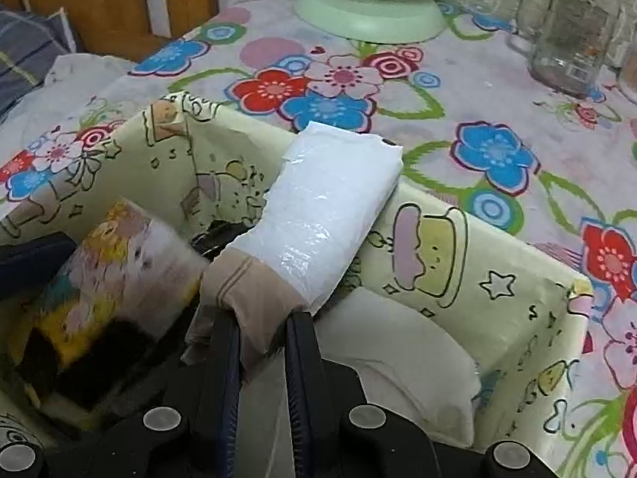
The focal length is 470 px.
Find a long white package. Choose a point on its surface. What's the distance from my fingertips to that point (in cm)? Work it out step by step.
Where the fingertips would meet: pixel (264, 338), depth ~ 12.9 cm
Long white package: pixel (337, 177), depth ~ 14.4 cm
Forward = object depth - fingertip depth = 14.4 - 12.9 = 1.5 cm
Right of the fingertips ~ 2.3 cm
Down from the fingertips ~ -4.6 cm
Distance = sqrt(forward**2 + right**2 + down**2) = sqrt(1.5**2 + 2.3**2 + (-4.6)**2) = 5.4 cm
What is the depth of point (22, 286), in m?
0.155
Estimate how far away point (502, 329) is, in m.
0.167
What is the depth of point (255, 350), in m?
0.119
